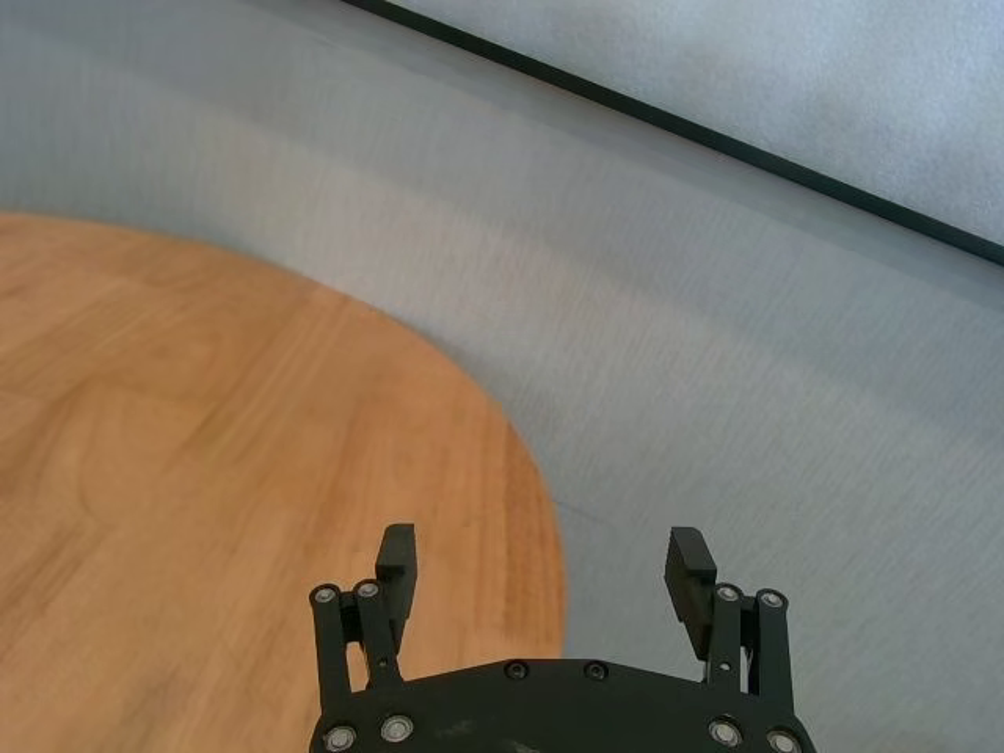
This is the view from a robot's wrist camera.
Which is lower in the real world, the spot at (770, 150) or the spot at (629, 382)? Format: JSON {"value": "spot at (629, 382)"}
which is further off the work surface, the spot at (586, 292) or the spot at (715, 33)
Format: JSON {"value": "spot at (715, 33)"}
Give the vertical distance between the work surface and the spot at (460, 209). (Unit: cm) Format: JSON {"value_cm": 11.9}
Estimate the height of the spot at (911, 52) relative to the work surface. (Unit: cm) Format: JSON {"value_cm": 33.3}
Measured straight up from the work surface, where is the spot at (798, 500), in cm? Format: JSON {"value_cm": 0.0}
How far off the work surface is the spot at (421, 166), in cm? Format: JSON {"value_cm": 14.0}
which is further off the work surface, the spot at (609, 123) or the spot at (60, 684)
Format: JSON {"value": "spot at (609, 123)"}
